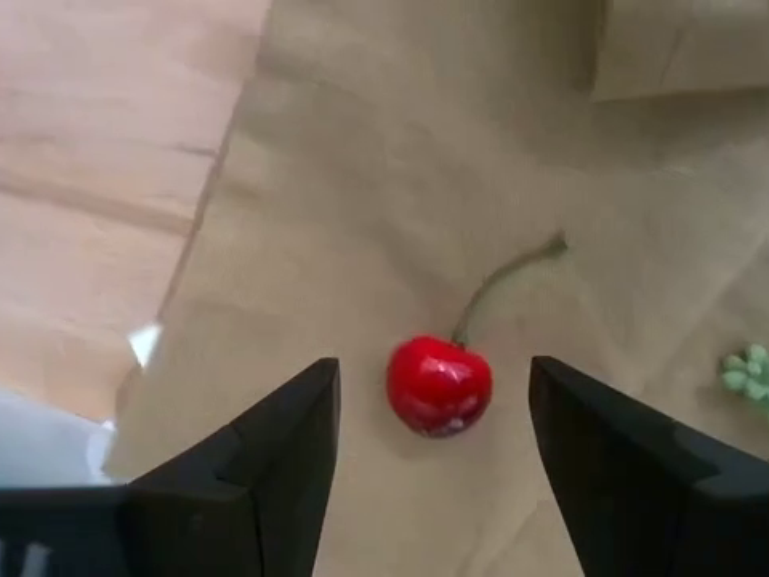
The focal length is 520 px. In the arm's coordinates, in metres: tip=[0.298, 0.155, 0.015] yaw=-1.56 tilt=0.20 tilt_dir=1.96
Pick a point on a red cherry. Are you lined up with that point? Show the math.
Red cherry: at (441, 385)
Going straight down, the gripper lands at: (446, 363)
Gap right in the image ≈ -0.001 m
Gap up in the image ≈ -0.005 m
Image right, in the arm's axes = (cos(yaw), sin(yaw)) = (cos(-1.56), sin(-1.56)) = (0.011, -1.000)
Image up, in the arm's axes = (-sin(yaw), cos(yaw)) = (1.000, 0.011)
Move = gap right × image right + gap up × image up = -0.001 × (0.011, -1.000) + (-0.005) × (1.000, 0.011) = (-0.005, 0.001) m
Goal = tip + move = (0.298, 0.155) + (-0.005, 0.001) = (0.293, 0.156) m
Length of the move = √((-0.005)² + 0.001²) = 0.005 m
Lined up (within 0.02 m)? 0.005 < 0.02, so yes
